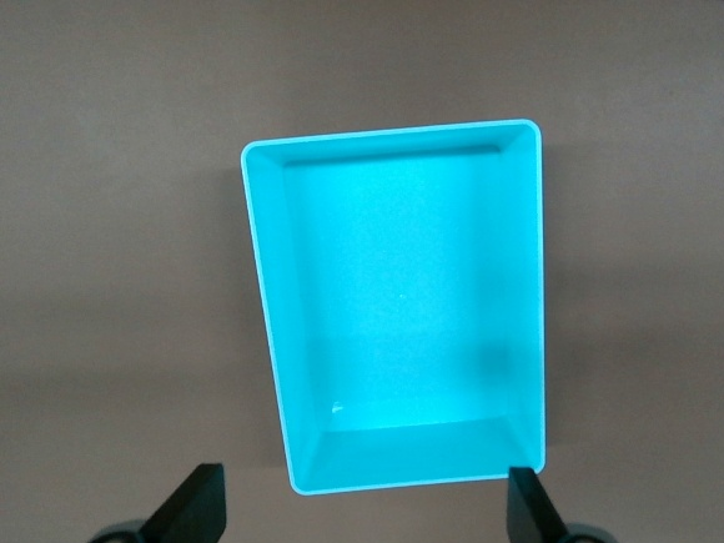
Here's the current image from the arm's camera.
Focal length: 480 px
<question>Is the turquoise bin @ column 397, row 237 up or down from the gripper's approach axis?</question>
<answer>It's up in the gripper's frame.</answer>
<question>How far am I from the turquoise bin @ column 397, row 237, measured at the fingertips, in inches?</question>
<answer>11.8 inches, roughly.</answer>
